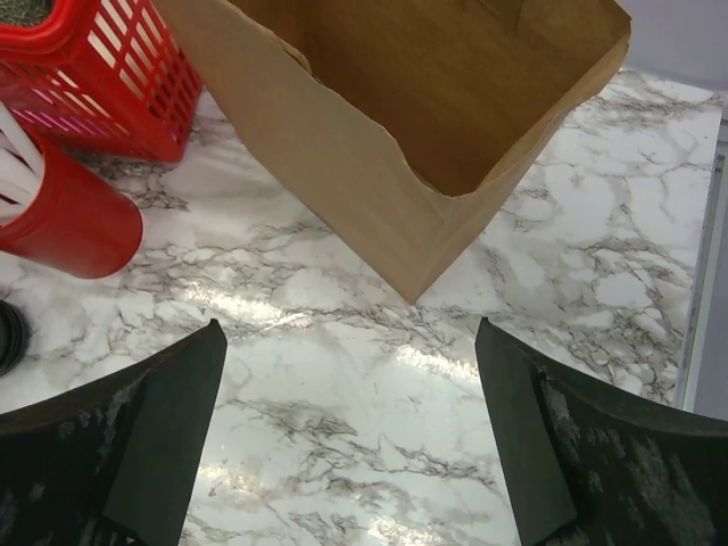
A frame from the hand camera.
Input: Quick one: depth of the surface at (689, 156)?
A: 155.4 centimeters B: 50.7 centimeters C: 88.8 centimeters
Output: B: 50.7 centimeters
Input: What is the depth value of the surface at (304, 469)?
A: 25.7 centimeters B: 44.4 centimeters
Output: B: 44.4 centimeters
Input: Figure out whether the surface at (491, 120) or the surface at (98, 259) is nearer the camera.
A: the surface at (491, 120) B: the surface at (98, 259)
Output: A: the surface at (491, 120)
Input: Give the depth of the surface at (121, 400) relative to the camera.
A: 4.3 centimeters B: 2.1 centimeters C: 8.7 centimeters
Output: C: 8.7 centimeters
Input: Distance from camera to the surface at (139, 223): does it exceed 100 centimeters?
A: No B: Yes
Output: A: No
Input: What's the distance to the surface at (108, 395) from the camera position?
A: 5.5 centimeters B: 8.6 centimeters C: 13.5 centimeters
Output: B: 8.6 centimeters
